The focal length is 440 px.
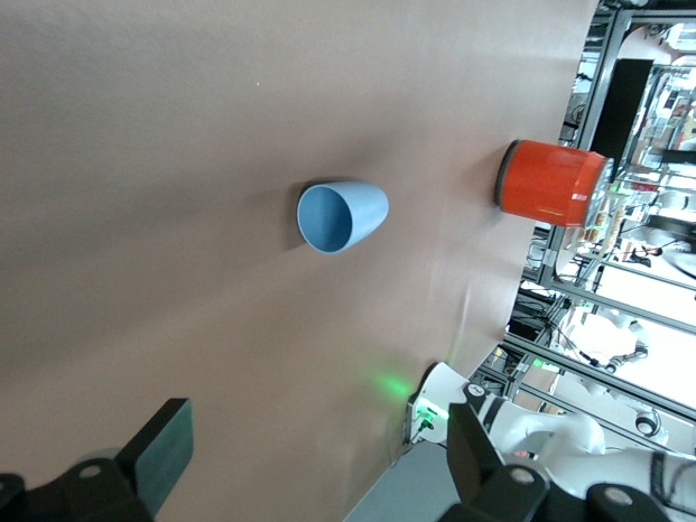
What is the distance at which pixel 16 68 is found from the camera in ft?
0.85

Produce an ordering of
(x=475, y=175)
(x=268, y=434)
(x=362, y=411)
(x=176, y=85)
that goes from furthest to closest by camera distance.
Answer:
1. (x=475, y=175)
2. (x=362, y=411)
3. (x=268, y=434)
4. (x=176, y=85)

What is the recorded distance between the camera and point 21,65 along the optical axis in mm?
260

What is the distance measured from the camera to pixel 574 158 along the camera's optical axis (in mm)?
931

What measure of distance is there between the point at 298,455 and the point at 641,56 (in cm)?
242.8

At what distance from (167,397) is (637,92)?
198.6cm

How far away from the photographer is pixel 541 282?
217.0cm

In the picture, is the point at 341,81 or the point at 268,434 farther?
the point at 268,434

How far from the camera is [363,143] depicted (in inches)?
21.96

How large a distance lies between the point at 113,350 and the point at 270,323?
0.19 meters

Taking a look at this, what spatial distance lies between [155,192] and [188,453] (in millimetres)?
258

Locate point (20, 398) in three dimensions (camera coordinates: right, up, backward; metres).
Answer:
(-0.243, -0.102, -0.319)

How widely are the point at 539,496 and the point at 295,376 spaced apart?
20.44 inches

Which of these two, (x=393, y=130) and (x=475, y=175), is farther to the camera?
(x=475, y=175)

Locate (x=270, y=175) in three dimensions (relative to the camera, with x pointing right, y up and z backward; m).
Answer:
(-0.080, 0.088, -0.447)

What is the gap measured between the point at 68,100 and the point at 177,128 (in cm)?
8.1

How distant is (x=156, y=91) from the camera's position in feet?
1.08

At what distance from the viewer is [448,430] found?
0.15 meters

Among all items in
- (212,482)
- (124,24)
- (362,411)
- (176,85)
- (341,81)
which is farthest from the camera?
(362,411)

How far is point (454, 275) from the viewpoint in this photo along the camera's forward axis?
3.233ft

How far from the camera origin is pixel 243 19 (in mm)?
367

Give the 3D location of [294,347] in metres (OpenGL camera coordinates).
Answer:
(-0.072, -0.116, -0.578)

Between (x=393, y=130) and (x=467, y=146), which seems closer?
(x=393, y=130)
